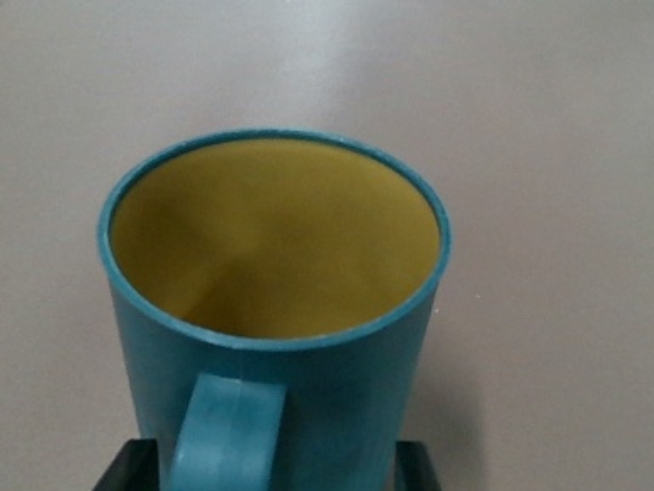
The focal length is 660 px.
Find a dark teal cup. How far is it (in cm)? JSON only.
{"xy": [276, 257], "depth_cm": 20.0}
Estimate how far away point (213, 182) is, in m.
0.183
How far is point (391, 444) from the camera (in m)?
0.178
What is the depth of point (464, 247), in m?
0.306
